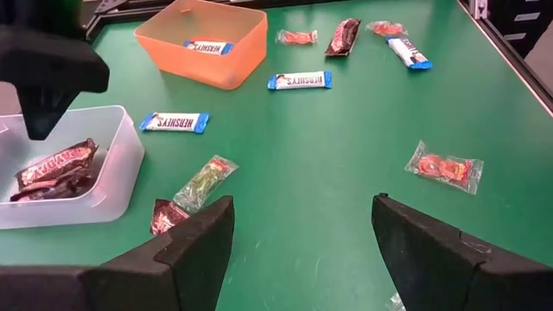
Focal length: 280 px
What's the approach-axis offset to the brown PayDay bar at pixel [72, 159] from the fingertips? (Unit: centimeters)
22.1 cm
How big is the sideways gap from the hand to the brown PayDay bar at pixel [72, 159], and which way? (Unit: centimeters)
left: 26.5 cm
